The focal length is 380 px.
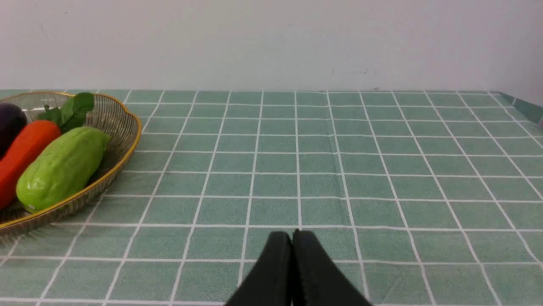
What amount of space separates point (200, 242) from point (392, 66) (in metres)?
0.42

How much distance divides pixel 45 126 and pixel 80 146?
66mm

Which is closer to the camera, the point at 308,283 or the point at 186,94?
the point at 308,283

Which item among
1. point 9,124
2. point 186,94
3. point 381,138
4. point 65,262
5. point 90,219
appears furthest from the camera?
point 186,94

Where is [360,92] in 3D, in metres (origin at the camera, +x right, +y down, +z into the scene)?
(0.132, -0.109, 0.625)

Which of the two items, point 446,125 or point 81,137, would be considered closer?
point 81,137

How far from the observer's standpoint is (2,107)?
0.44 m

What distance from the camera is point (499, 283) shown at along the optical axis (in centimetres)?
32.9

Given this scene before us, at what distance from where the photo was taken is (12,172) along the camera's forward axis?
0.38 metres

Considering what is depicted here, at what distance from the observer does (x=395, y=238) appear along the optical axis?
36.9cm

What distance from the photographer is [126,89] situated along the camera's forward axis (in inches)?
24.56

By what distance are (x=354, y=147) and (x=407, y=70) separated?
20.1cm

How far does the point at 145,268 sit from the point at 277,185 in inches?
6.36

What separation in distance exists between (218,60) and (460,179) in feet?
1.25

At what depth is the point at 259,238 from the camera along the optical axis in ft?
1.20

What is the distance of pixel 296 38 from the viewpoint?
575mm

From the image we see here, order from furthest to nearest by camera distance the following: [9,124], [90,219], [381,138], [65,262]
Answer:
[381,138], [9,124], [90,219], [65,262]

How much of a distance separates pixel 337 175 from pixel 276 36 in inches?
9.77

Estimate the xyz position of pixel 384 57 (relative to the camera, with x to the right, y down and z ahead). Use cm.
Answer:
(16.2, -15.9, 59.7)

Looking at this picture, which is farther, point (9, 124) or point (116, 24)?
point (116, 24)

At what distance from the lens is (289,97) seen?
2.005ft

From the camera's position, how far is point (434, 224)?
15.15 inches

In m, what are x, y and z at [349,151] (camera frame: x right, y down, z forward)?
(0.089, -0.010, 0.488)
